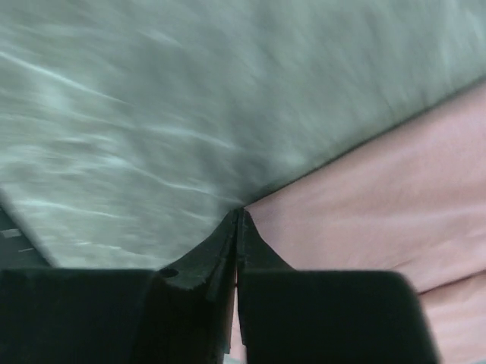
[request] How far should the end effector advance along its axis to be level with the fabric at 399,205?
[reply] ~0.8 cm
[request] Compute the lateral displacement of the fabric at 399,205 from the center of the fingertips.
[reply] 8.3 cm right
